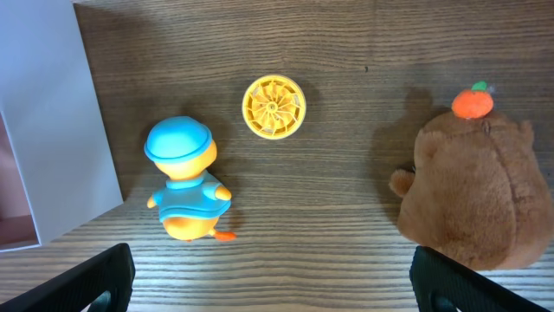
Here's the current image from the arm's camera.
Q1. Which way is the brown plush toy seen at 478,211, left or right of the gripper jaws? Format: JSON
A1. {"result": "right"}

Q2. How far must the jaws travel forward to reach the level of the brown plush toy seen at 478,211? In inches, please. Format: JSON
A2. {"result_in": 2.8}

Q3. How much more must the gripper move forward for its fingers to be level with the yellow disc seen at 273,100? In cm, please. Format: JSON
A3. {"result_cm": 15.0}

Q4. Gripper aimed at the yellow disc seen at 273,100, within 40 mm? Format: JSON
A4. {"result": true}

